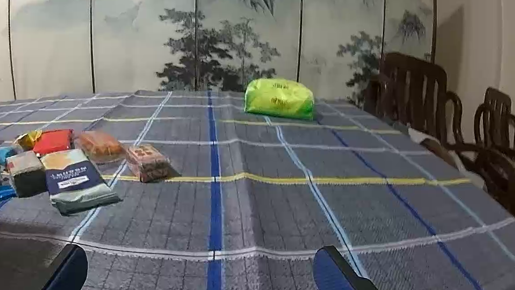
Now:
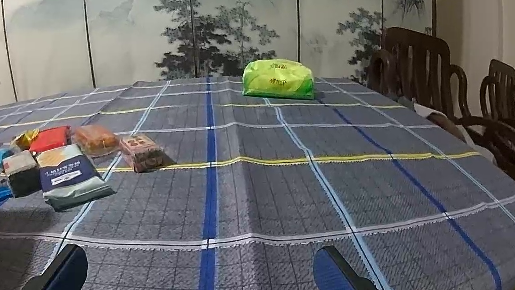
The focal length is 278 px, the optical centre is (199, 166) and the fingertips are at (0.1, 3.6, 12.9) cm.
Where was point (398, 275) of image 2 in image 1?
out of view
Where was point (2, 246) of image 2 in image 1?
[6, 246]
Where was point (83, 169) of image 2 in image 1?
[89, 175]
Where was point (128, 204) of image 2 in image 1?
[135, 213]
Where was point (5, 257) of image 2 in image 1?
[8, 257]
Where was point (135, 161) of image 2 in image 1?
[142, 171]
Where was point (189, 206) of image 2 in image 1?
[194, 218]
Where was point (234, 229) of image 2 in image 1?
[239, 242]
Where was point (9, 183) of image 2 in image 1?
[12, 182]
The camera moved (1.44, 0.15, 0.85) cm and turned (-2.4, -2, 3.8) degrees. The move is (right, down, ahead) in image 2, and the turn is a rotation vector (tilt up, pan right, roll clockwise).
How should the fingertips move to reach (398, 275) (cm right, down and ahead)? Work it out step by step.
In image 1: out of view, so can't triangulate
Estimated depth ~ 12.8 cm
Right of the camera ~ 12.3 cm
Down from the camera ~ 6.6 cm
Offset = (right, down, depth) - fingertips = (12.3, 6.6, 12.8) - (0.1, 3.6, 12.9) = (12.2, 3.0, -0.1) cm
Between the fingers? no
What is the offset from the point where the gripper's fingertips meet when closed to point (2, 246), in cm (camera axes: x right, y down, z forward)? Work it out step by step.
In image 1: (6, 246)
Lens distortion: too large to triangulate
Estimated depth ~ 17.0 cm
Right of the camera ~ -15.3 cm
Down from the camera ~ 6.2 cm
Offset = (right, down, depth) - fingertips = (-15.3, 6.2, 17.0) - (0.1, 3.6, 12.9) = (-15.4, 2.6, 4.1) cm
Between the fingers? no
